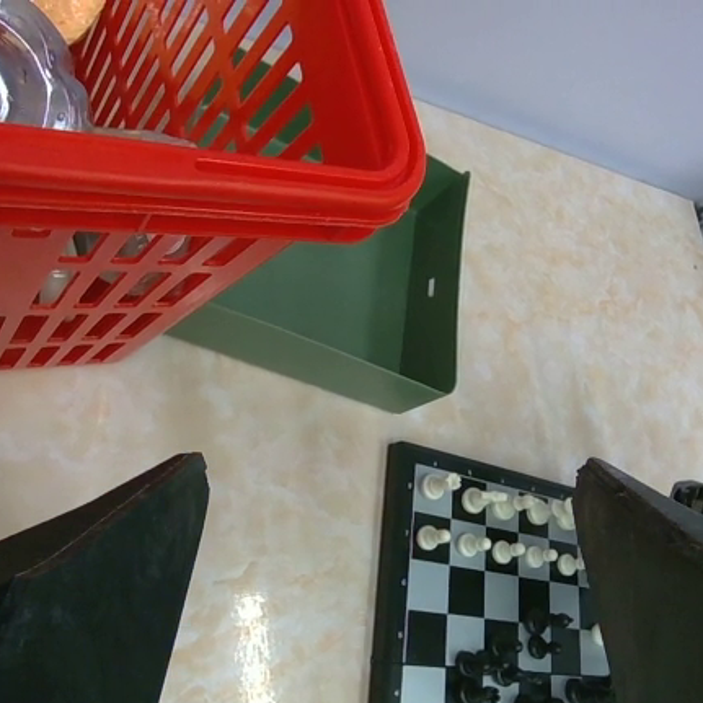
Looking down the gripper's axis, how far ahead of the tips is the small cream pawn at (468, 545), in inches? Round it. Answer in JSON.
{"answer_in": 5}
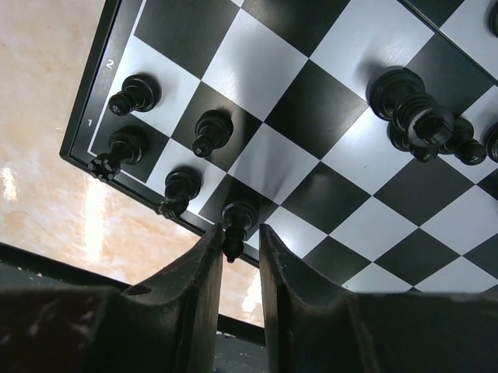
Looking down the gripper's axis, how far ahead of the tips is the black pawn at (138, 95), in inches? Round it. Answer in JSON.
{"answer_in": 1}
